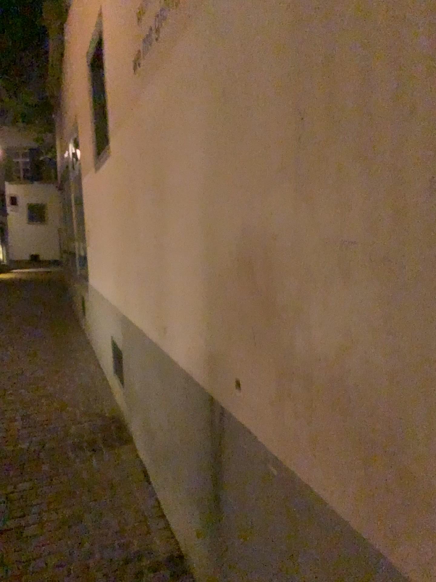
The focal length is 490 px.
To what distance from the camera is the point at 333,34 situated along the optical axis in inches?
34.9

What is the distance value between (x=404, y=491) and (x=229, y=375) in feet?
2.71

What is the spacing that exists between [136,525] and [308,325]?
195cm

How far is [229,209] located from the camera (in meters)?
1.46

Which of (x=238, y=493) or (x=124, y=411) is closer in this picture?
(x=238, y=493)

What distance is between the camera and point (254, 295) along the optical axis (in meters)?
1.32

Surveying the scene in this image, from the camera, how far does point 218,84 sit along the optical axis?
4.92 feet

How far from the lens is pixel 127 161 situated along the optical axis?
3160 millimetres

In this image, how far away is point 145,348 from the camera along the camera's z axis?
2.83 metres

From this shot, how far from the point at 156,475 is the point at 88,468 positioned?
550 millimetres

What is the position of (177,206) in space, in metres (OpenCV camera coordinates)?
(-0.17, -0.32, 2.04)

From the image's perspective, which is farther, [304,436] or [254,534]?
[254,534]

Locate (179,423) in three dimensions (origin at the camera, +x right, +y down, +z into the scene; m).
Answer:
(-0.17, 0.63, 2.24)

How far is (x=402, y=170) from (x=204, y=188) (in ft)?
3.27

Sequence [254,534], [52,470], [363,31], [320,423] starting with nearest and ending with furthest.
[363,31] → [320,423] → [254,534] → [52,470]

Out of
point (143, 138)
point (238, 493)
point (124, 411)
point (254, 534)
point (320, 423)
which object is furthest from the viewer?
point (124, 411)

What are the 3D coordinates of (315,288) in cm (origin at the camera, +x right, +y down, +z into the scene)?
(20, 1, 101)

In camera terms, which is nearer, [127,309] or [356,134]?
[356,134]

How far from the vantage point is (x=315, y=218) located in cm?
99

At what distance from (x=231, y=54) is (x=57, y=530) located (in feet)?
7.78

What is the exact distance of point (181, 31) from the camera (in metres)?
1.87

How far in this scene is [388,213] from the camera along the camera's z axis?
0.78 metres

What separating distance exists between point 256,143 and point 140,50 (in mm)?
1654
